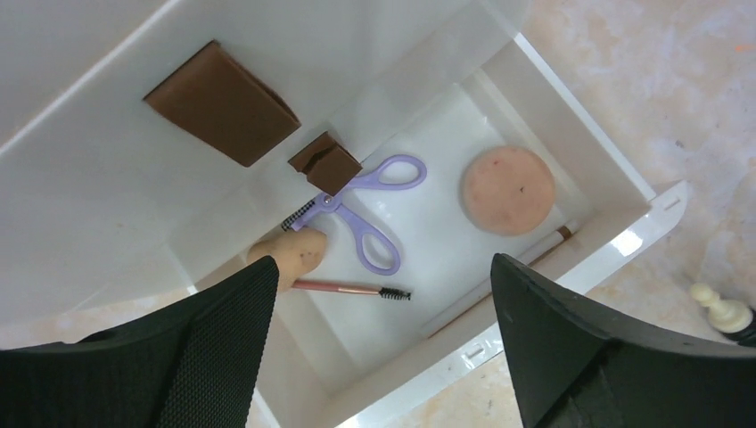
Prompt: How far ahead, along the approach direction, is the thin pink brush at (x=390, y=293) from the gripper fingers (centimeters)? Round it.
Response: 5 cm

